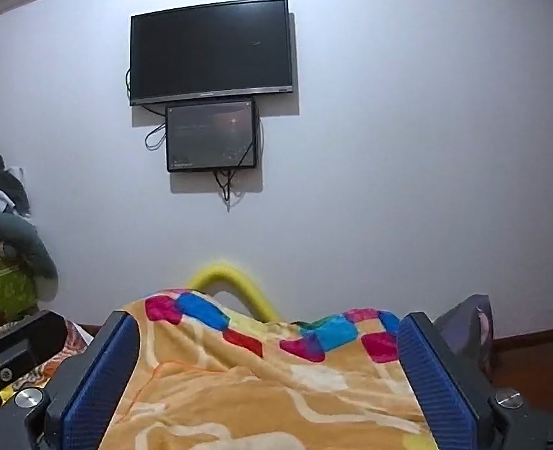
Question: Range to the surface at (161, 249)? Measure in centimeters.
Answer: Its depth is about 175.8 cm.

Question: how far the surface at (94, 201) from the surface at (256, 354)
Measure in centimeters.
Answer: 126.4 cm or so.

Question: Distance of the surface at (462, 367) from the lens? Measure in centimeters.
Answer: The depth is 10.2 cm.

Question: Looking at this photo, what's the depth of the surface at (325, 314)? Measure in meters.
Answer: Depth: 1.753 m.

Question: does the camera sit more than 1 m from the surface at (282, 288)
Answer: yes

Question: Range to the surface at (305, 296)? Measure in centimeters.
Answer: The camera is 174.8 cm from the surface at (305, 296).

